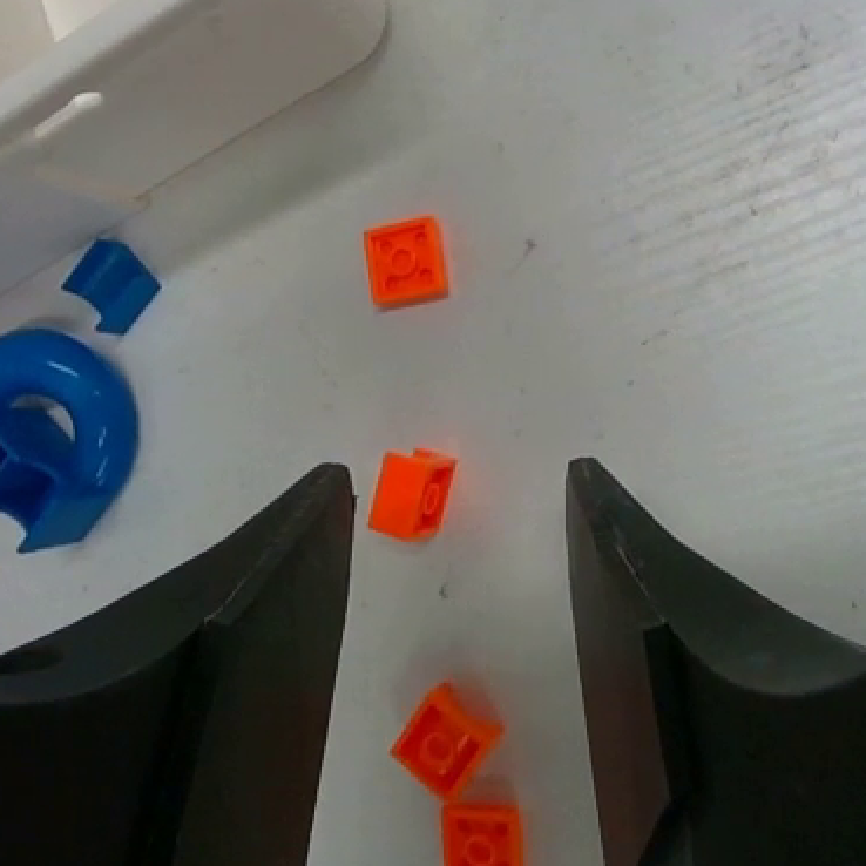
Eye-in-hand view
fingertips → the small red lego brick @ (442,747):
6.7 cm
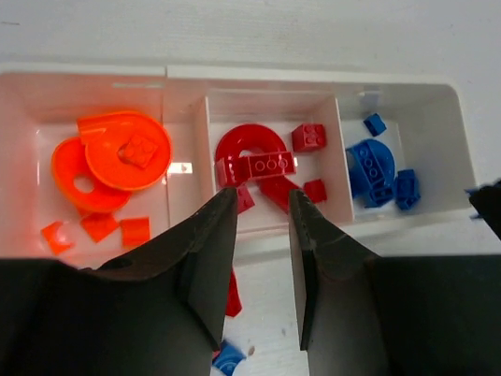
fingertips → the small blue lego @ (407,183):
16.6 cm
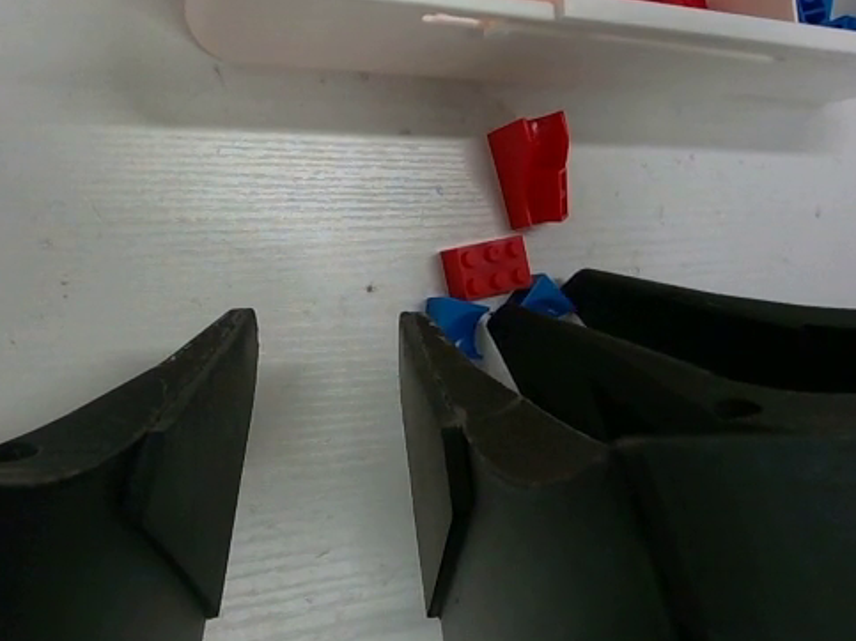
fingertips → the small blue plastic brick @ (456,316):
5.9 cm
